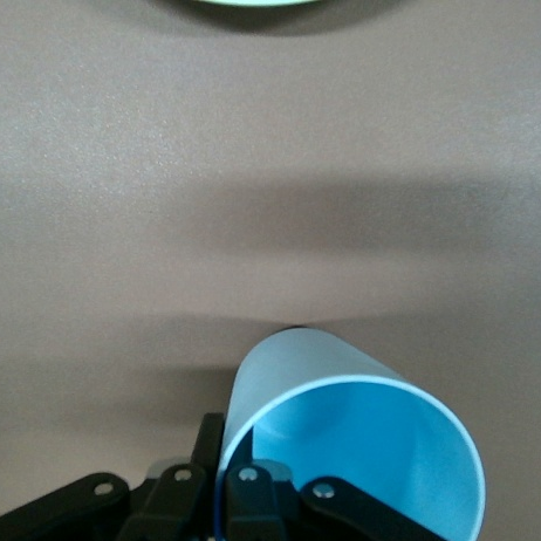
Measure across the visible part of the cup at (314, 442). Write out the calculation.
Physical size ≈ 6.7 cm
Edges: (223, 446), (471, 436)
Size in pixels = √((471 − 223)² + (446 − 436)²) = 248 px
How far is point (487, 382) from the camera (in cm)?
20.6
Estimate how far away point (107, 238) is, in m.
0.192
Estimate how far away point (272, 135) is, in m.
0.182
